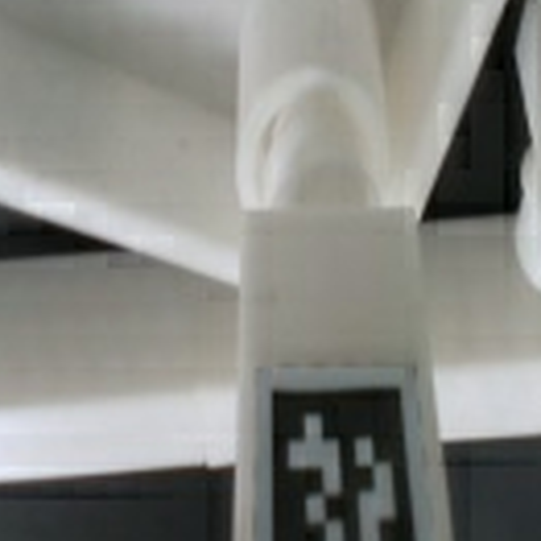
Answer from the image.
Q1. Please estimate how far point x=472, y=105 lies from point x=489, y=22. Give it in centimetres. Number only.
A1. 5

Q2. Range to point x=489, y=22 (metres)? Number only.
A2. 0.12

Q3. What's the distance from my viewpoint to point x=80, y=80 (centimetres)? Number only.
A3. 15

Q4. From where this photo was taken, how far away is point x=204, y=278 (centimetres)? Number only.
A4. 19

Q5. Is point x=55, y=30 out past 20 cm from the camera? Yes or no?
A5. No.

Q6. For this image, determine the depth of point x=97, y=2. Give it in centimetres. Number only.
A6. 15

